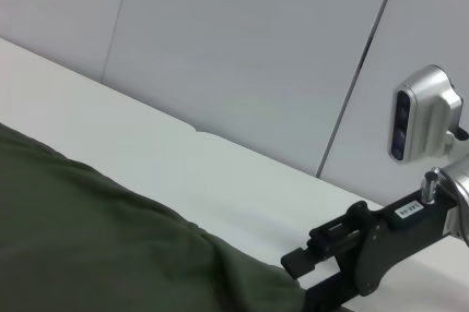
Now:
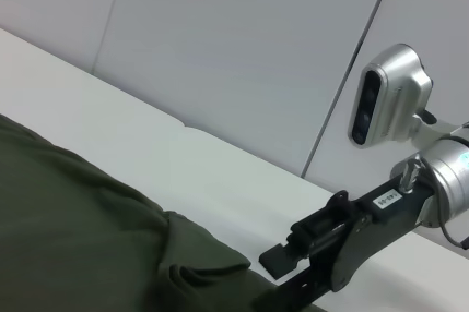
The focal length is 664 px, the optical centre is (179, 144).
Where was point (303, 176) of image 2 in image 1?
[318, 175]
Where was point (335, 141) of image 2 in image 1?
[348, 139]
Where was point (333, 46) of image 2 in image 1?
[342, 44]
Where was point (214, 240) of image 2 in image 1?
[234, 247]
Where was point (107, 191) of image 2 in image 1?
[123, 202]
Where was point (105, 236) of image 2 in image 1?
[124, 248]
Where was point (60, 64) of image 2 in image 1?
[68, 75]
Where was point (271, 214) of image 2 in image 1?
[288, 217]
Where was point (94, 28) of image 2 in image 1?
[100, 37]
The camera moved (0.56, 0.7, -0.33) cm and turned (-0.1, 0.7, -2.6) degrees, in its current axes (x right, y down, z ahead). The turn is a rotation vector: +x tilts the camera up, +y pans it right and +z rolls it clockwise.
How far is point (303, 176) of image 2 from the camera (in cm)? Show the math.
Same point in image 1: (318, 175)
Lens distortion: small
Corrected for the turn = (318, 175) rotated by (0.1, -0.7, 2.6) degrees = (308, 180)
Parallax in x = 308 - 303 = 5 px, too small to triangulate
Depth ≈ 89.8 cm
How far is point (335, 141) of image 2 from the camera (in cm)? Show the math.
Same point in image 1: (348, 139)
Lens distortion: small
Corrected for the turn = (348, 139) rotated by (0.1, -0.7, 2.6) degrees = (339, 145)
Parallax in x = 339 - 335 = 4 px, too small to triangulate
Depth ≈ 87.4 cm
